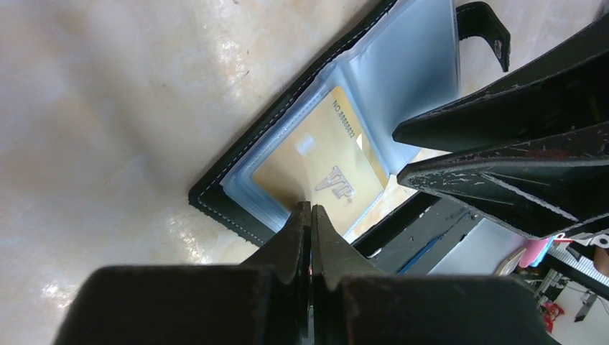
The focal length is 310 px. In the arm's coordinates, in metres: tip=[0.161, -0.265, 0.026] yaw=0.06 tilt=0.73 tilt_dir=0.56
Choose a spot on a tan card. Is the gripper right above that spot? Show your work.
Tan card: at (322, 169)
Where the gripper would land: (291, 198)
Gap right in the image ≈ 0.010 m
Gap up in the image ≈ 0.018 m
Image right, in the arm's axes = (cos(yaw), sin(yaw)) = (cos(0.06), sin(0.06)) = (0.998, 0.060)
Image up, in the arm's axes = (-sin(yaw), cos(yaw)) = (-0.060, 0.998)
Move = gap right · image right + gap up · image up = 0.010 · (0.998, 0.060) + 0.018 · (-0.060, 0.998) = (0.009, 0.019) m
Goal = tip + move = (0.161, -0.265) + (0.009, 0.019) = (0.170, -0.246) m
Distance to move = √(0.009² + 0.019²) = 0.021 m
Lined up (within 0.02 m)? 0.021 ≥ 0.02, so no
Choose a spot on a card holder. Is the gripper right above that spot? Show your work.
Card holder: at (392, 59)
Where the gripper would land: (291, 198)
Gap right in the image ≈ 0.052 m
Gap up in the image ≈ 0.064 m
Image right, in the arm's axes = (cos(yaw), sin(yaw)) = (cos(0.06), sin(0.06)) = (0.998, 0.060)
Image up, in the arm's axes = (-sin(yaw), cos(yaw)) = (-0.060, 0.998)
Move = gap right · image right + gap up · image up = 0.052 · (0.998, 0.060) + 0.064 · (-0.060, 0.998) = (0.048, 0.067) m
Goal = tip + move = (0.161, -0.265) + (0.048, 0.067) = (0.209, -0.198) m
Distance to move = √(0.048² + 0.067²) = 0.082 m
Lined up (within 0.02 m)? 0.082 ≥ 0.02, so no
